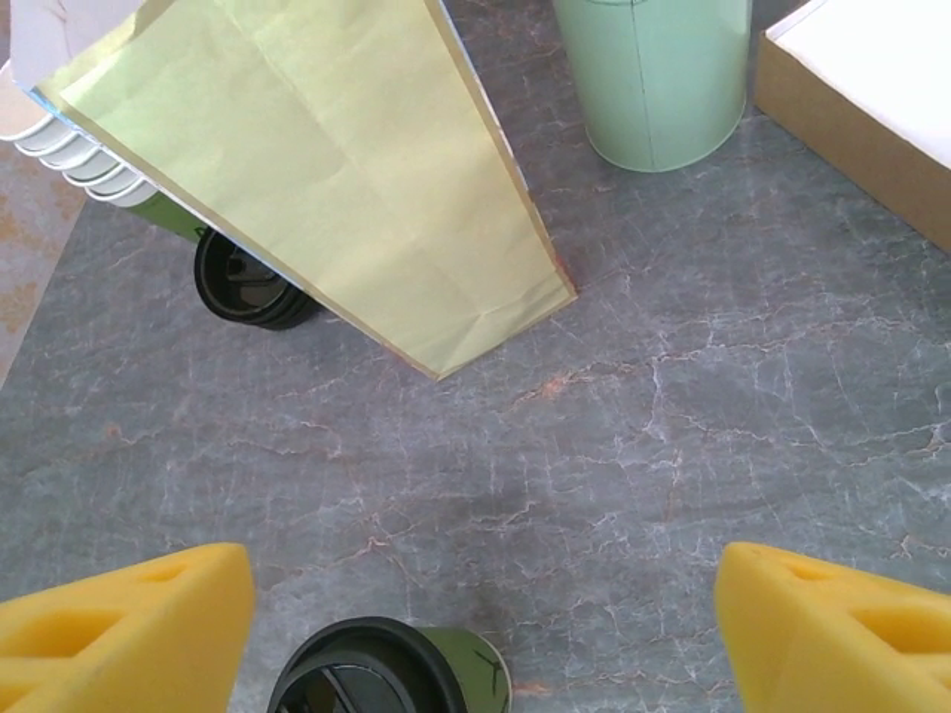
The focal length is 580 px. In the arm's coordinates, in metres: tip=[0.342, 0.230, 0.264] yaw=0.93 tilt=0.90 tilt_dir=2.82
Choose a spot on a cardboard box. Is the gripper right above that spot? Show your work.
Cardboard box: at (853, 70)
Going straight down, the gripper lands at: (653, 579)
Offset right in the picture ≈ 0.136 m
Offset up in the picture ≈ 0.250 m
Picture right, in the arm's axes = (cos(yaw), sin(yaw)) = (cos(0.93), sin(0.93)) = (0.598, 0.802)
Picture up, in the arm's axes = (-sin(yaw), cos(yaw)) = (-0.802, 0.598)
Move = offset right * picture right + offset up * picture up = 0.136 * (0.598, 0.802) + 0.250 * (-0.802, 0.598) = (-0.119, 0.259) m
Goal = tip + move = (0.342, 0.230) + (-0.119, 0.259) = (0.223, 0.489) m
Length of the move = sqrt((-0.119)^2 + 0.259^2) = 0.285 m
Lined up (within 0.02 m)? 0.285 >= 0.02, so no
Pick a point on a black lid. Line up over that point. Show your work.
Black lid: at (375, 664)
Going straight down, the gripper lands at: (653, 579)
Offset right in the picture ≈ -0.094 m
Offset up in the picture ≈ -0.031 m
Picture right, in the arm's axes = (cos(yaw), sin(yaw)) = (cos(0.93), sin(0.93)) = (0.598, 0.802)
Picture up, in the arm's axes = (-sin(yaw), cos(yaw)) = (-0.802, 0.598)
Move = offset right * picture right + offset up * picture up = -0.094 * (0.598, 0.802) + (-0.031) * (-0.802, 0.598) = (-0.031, -0.094) m
Goal = tip + move = (0.342, 0.230) + (-0.031, -0.094) = (0.311, 0.136) m
Length of the move = sqrt((-0.031)^2 + (-0.094)^2) = 0.099 m
Lined up already (within 0.02 m)? 0.099 >= 0.02, so no
